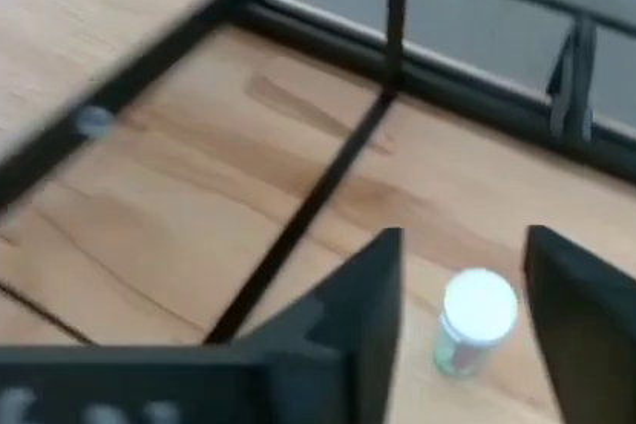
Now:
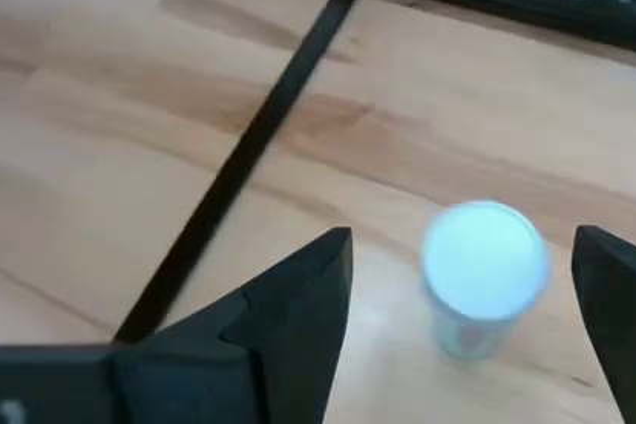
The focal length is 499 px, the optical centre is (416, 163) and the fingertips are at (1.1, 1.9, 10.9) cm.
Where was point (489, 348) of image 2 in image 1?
[474, 369]
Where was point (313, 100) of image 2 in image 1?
[356, 179]
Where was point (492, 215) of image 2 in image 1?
[485, 276]
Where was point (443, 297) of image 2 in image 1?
[449, 324]
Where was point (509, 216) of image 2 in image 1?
[497, 279]
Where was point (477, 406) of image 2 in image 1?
[462, 411]
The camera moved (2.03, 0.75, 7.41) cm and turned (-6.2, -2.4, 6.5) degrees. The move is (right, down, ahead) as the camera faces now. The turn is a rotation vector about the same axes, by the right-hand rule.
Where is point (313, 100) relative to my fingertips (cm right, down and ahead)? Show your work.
In image 1: (356, 179)
Lens distortion: small
Without the rotation = (356, 179) rotated by (6.2, 2.4, -6.5) degrees = (376, 131)
Disparity in x = 376 - 313 = 63 px
Pixels from centre = 376 - 416 = -40 px
Depth = (focal length · move right - pixels from centre · move ahead) / disparity = (499 · 2.03 - (-40) · 7.41) / 63 = (1012.97 - (-296.4)) / 63 = 1309.37 / 63 = 20.8 cm
Right of the camera = (x - centre x) · depth / focal length = (313 - 416) · 20.8 / 499 = -4.3 cm
Down from the camera = (y - centre y) · depth / focal length = (100 - 163) · 20.8 / 499 = -2.6 cm
From the fingertips = (right, down, depth) - fingertips = (-4.3, -2.6, 20.8) - (1.1, 1.9, 10.9) = (-5.4, -4.5, 9.9) cm
Is that point where the fingertips would close? no
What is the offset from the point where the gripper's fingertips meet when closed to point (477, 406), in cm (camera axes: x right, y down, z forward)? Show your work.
In image 1: (462, 411)
Lens distortion: small
Without the rotation = (462, 411) rotated by (6.2, 2.4, -6.5) degrees = (504, 341)
Disparity in y = 341 - 406 = -65 px
Pixels from centre = 341 - 163 = 178 px
Depth = (focal length · move down - pixels from centre · move ahead) / disparity = (499 · 0.75 - 178 · 7.41) / (-65) = (374.25 - 1318.98) / (-65) = -944.73 / (-65) = 14.5 cm
Right of the camera = (x - centre x) · depth / focal length = (477 - 416) · 14.5 / 499 = 1.8 cm
Down from the camera = (y - centre y) · depth / focal length = (406 - 163) · 14.5 / 499 = 7.1 cm
From the fingertips = (right, down, depth) - fingertips = (1.8, 7.1, 14.5) - (1.1, 1.9, 10.9) = (0.7, 5.2, 3.6) cm
Is that point where the fingertips would close? no
